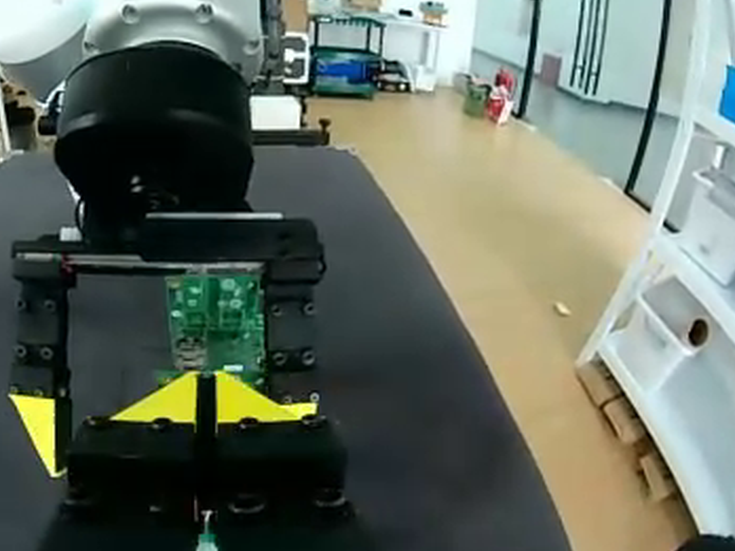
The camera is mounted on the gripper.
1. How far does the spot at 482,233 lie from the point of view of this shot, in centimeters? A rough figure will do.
Somewhere near 219 centimeters.
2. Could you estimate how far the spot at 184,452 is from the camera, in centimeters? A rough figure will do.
Close to 7 centimeters.
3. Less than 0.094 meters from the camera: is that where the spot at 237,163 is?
nope
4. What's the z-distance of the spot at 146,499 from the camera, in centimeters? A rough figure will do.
Roughly 7 centimeters from the viewpoint.
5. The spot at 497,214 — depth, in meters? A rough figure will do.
2.37 meters.
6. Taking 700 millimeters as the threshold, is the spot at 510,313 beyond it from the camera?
yep
